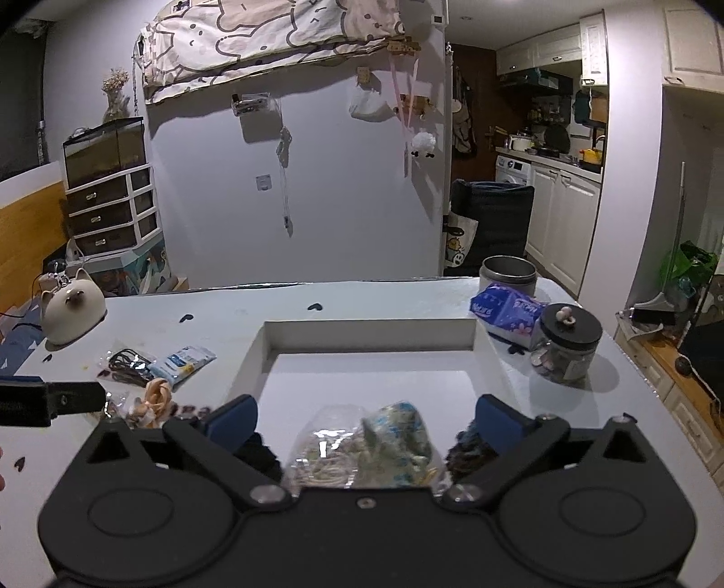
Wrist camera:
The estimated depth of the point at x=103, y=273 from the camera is 94cm.
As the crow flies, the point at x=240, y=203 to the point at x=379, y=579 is 133cm.
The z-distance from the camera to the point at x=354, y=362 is 48cm.
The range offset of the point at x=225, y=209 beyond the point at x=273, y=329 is 70cm.
